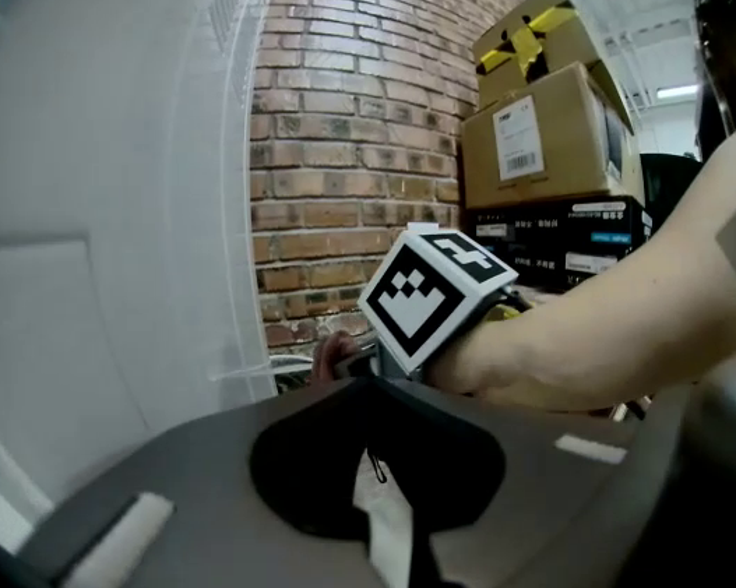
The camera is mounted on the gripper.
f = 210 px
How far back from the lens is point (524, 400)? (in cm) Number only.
10.3
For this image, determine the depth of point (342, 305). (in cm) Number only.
46.3
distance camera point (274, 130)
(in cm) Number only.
32.9
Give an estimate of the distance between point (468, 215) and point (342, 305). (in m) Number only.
0.397
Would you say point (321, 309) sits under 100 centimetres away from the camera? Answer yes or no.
Yes
